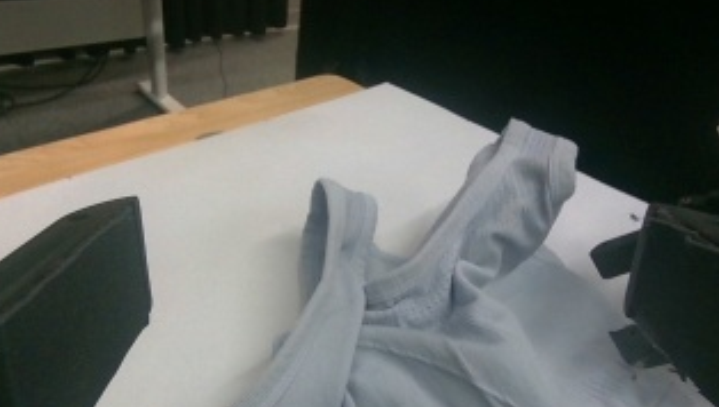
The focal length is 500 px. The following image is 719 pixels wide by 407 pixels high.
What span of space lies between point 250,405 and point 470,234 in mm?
154

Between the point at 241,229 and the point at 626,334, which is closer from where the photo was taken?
the point at 626,334

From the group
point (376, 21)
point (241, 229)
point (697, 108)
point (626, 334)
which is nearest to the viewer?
point (626, 334)

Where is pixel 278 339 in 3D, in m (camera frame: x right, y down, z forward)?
(-0.048, 0.079, 0.289)

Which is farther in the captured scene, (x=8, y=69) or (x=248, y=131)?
(x=8, y=69)

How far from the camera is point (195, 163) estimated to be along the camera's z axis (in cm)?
43.3

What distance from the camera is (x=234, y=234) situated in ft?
1.193

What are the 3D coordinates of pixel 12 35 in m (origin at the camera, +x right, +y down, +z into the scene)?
(-1.032, -0.501, 1.430)

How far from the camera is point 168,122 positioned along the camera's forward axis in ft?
1.729

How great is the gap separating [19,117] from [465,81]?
58.16 inches

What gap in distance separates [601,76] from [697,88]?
137mm

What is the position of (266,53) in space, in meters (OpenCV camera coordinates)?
(-0.455, -0.733, 2.413)

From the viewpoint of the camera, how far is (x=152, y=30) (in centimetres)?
165.0

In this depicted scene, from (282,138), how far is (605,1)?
1.882 feet

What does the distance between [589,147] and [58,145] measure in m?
0.749

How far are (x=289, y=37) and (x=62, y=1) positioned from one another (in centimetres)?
132.0

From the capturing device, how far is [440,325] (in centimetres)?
28.0

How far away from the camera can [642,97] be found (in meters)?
0.737

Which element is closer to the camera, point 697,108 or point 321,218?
point 321,218

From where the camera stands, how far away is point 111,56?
2107 millimetres

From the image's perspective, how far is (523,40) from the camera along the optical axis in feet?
2.932

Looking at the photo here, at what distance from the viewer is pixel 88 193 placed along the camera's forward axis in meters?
0.378

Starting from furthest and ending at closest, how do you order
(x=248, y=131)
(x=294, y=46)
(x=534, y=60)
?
(x=294, y=46)
(x=534, y=60)
(x=248, y=131)
